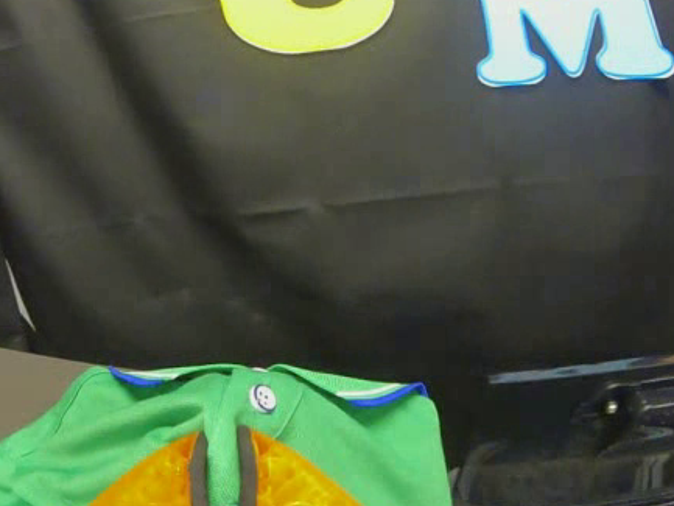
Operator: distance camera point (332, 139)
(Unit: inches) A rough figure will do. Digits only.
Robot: 32
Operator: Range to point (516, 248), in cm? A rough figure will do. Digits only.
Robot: 85
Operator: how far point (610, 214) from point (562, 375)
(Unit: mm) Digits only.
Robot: 610
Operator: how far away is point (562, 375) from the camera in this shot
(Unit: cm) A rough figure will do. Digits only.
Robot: 32
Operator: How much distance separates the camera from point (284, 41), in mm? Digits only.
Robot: 757
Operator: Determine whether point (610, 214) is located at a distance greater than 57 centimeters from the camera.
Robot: Yes
